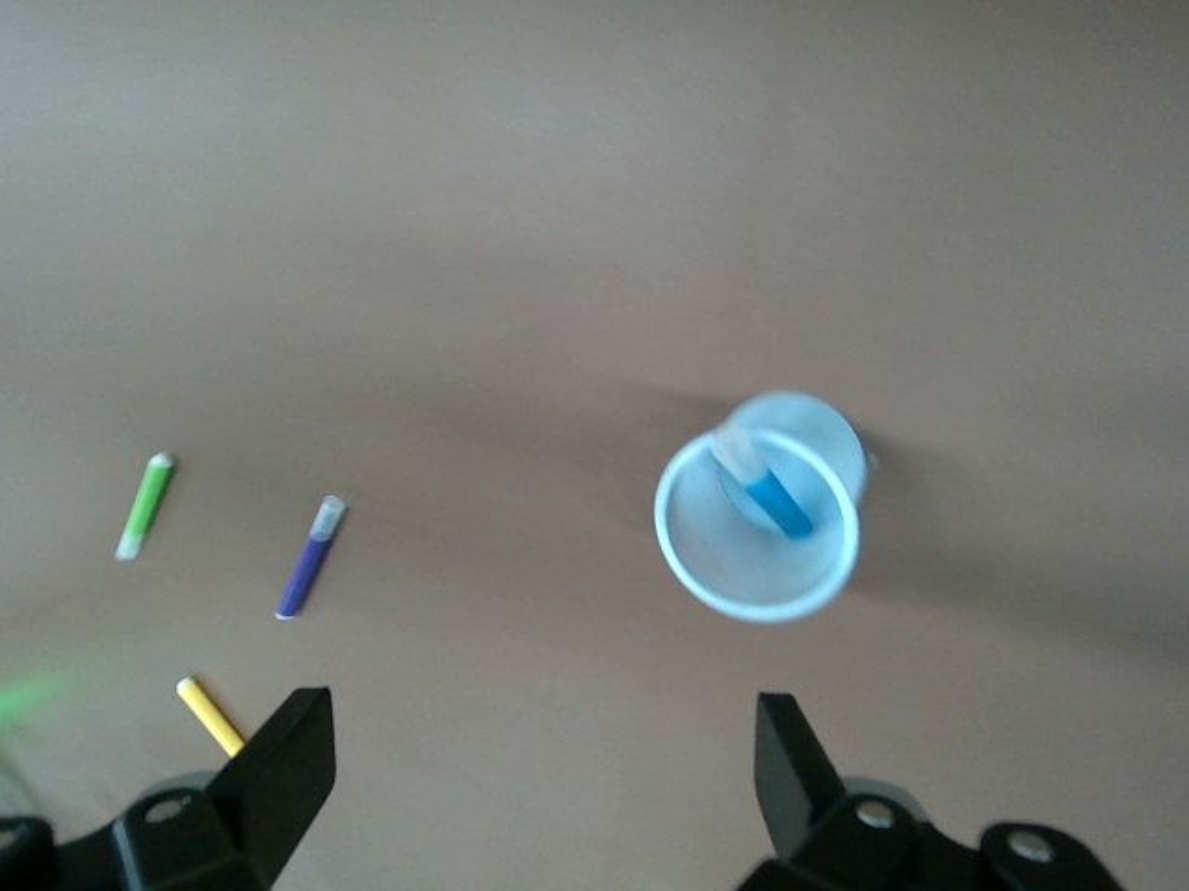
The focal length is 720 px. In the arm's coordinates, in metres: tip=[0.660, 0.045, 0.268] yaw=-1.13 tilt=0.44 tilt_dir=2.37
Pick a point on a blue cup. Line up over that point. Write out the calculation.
Blue cup: pixel (753, 574)
Going straight down, the gripper lands at: (732, 483)
Offset right in the image ~ 0.007 m
Offset up in the image ~ -0.056 m
Image right, in the arm's axes = (cos(yaw), sin(yaw)) = (cos(-1.13), sin(-1.13)) = (0.427, -0.904)
Image up, in the arm's axes = (-sin(yaw), cos(yaw)) = (0.904, 0.427)
Move = offset right * image right + offset up * image up = 0.007 * (0.427, -0.904) + (-0.056) * (0.904, 0.427) = (-0.048, -0.030) m
Target = tip + move = (0.660, 0.045) + (-0.048, -0.030) = (0.612, 0.015) m
Distance to move = sqrt((-0.048)**2 + (-0.030)**2) = 0.057 m
Already lined up (within 0.02 m)? 0.057 >= 0.02, so no
